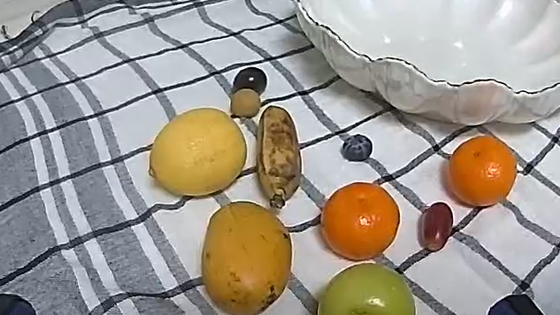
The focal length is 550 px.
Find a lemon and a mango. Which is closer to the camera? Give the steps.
Lemon: pixel (198, 151), depth ≈ 32.8 cm
Mango: pixel (247, 257), depth ≈ 27.4 cm
Depths: 27.4 < 32.8
Answer: mango
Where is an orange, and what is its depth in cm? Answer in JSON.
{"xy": [483, 169], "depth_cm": 32.7}
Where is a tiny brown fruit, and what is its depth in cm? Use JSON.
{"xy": [244, 103], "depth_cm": 41.4}
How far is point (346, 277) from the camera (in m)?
0.255
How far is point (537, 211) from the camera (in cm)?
34.0
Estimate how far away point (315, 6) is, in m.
0.479
